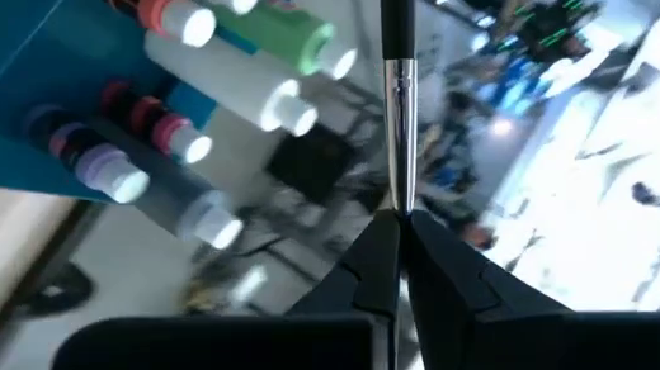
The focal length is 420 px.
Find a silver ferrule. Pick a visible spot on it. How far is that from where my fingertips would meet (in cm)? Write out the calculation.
Where the fingertips would meet: at (410, 231), depth ≈ 10.9 cm
Silver ferrule: at (400, 69), depth ≈ 9.4 cm
Ahead = object depth − fingertip depth = 9.4 − 10.9 = -1.5 cm
Right of the fingertips ≈ -0.4 cm
Down from the fingertips ≈ -4.0 cm
Distance = √(ahead² + right² + down²) = √((-1.5)² + (-0.4)² + (-4.0)²) = 4.3 cm
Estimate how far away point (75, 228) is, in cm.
38.6
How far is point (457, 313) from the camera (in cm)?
6.2
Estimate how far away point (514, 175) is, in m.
3.374
